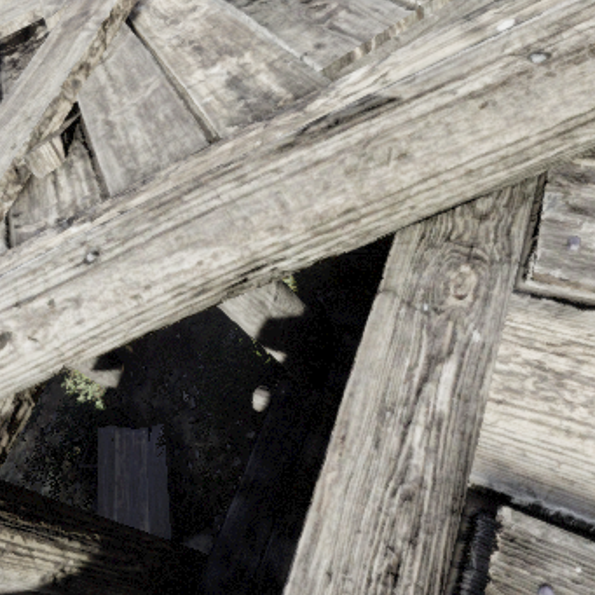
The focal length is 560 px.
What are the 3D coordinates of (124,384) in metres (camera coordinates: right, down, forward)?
(-2.89, 1.42, 9.00)

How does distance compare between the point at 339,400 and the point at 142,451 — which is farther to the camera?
the point at 142,451

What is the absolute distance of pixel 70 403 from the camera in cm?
974

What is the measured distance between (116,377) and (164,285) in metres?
8.07

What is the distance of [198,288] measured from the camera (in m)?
1.51

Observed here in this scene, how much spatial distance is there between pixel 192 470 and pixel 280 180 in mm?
7319

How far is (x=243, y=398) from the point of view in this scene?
7425 mm

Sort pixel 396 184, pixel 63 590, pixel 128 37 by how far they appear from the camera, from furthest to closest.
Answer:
1. pixel 63 590
2. pixel 128 37
3. pixel 396 184

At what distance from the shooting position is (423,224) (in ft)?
5.27

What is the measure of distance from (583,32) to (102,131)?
154 centimetres

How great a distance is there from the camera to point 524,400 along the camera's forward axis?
129cm

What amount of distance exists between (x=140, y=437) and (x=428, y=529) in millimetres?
7761

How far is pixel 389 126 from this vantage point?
1342 millimetres

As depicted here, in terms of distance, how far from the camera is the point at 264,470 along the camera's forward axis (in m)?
4.69

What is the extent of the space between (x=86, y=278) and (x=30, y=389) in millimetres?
1751

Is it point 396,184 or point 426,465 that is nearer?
point 426,465

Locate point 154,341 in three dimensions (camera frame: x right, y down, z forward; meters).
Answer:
(-2.37, 0.70, 8.92)

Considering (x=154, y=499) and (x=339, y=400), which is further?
(x=154, y=499)

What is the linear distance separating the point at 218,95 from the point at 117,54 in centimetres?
78

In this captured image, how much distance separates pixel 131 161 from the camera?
183 centimetres

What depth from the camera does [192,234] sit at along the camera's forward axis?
1431mm

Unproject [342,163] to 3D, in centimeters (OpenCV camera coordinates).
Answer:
(10, -33, 136)

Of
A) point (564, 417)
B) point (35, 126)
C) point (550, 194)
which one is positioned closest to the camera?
point (564, 417)
